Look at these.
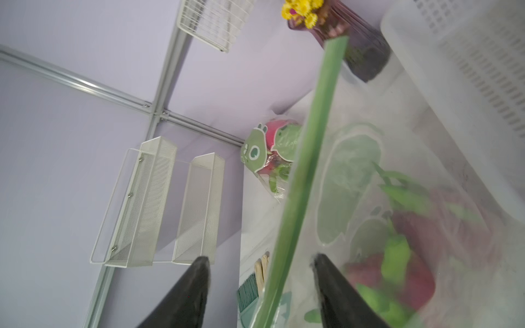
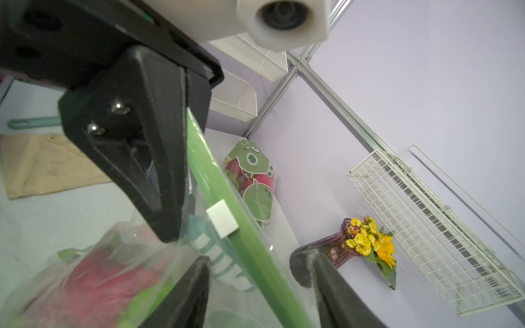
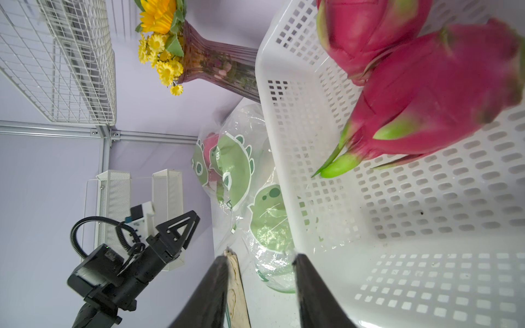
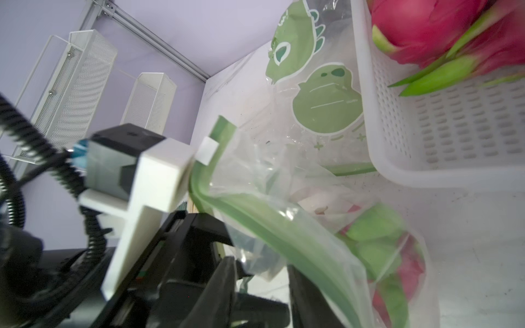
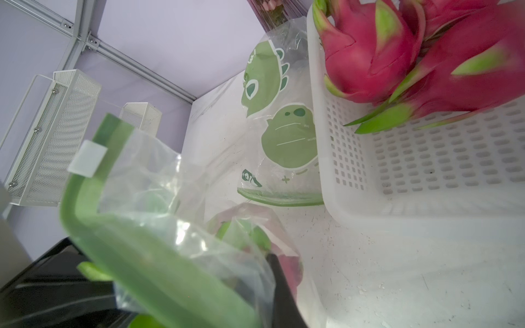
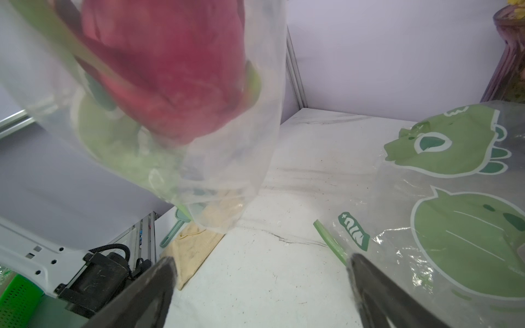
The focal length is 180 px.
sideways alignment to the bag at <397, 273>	Right 16.0 cm
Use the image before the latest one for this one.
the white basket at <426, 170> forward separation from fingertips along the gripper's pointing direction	14.5 cm
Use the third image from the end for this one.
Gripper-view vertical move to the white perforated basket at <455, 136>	Up
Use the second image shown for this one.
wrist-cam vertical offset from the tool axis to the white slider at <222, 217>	Up 3.3 cm
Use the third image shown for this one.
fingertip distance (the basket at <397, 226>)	21.3 cm
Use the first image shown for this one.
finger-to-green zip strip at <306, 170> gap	5.2 cm
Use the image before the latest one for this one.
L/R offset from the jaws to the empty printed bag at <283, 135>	Right 3.7 cm
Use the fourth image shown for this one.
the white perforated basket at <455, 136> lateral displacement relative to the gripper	Right 24.2 cm
